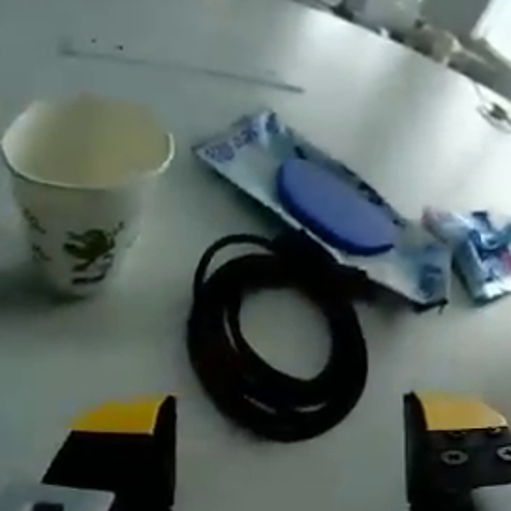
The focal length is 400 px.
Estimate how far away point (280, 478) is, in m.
0.160
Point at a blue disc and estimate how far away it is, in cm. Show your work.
Position in the image: (339, 198)
Edges: (276, 170), (391, 249)
Size in the image = √((391 − 276)² + (249 − 170)²) = 140 px
Physical size ≈ 10.8 cm
Distance from the camera = focal length × physical size ÷ size in the image = 400 × 10.8 ÷ 140 = 30.9 cm
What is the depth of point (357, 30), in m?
0.990
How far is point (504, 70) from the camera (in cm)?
207.6
